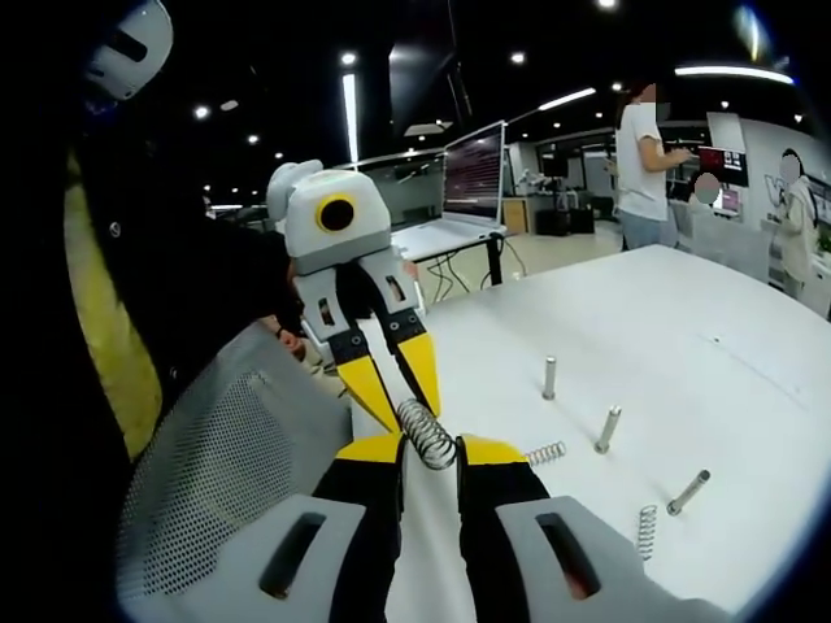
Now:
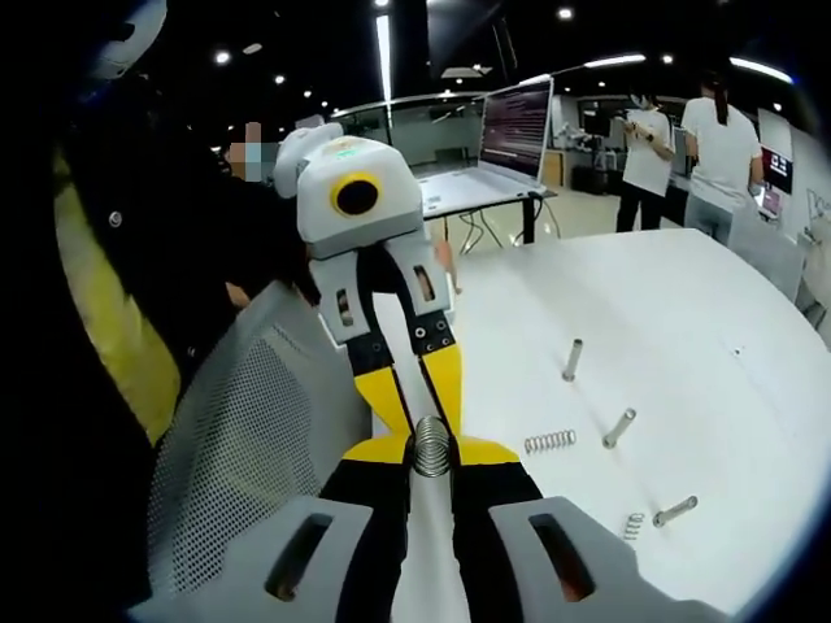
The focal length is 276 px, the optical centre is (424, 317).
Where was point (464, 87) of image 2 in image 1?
[427, 144]
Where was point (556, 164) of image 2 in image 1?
[519, 211]
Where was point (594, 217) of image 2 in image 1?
[561, 257]
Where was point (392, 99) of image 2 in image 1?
[359, 160]
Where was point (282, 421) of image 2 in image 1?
[263, 455]
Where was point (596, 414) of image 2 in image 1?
[583, 424]
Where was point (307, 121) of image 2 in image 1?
hidden
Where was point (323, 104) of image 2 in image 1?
hidden
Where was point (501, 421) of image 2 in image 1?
hidden
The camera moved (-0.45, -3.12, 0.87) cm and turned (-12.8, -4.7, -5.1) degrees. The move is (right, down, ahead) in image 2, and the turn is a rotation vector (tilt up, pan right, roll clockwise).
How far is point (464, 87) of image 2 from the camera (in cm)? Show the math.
Same point in image 1: (427, 144)
Lens distortion: too large to triangulate
Depth ≈ 395.8 cm
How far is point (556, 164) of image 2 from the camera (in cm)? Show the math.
Same point in image 1: (519, 211)
Lens distortion: too large to triangulate
Depth ≈ 368.2 cm
